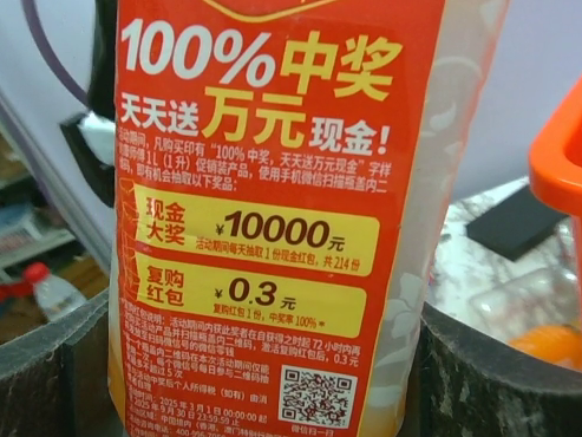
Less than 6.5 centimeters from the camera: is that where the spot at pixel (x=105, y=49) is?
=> No.
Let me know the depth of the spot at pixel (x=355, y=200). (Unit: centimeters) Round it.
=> 8
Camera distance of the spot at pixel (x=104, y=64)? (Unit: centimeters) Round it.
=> 16
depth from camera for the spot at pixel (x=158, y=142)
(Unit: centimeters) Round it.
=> 8
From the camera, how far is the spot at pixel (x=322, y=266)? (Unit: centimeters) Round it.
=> 8
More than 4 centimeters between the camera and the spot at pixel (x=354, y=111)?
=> Yes.
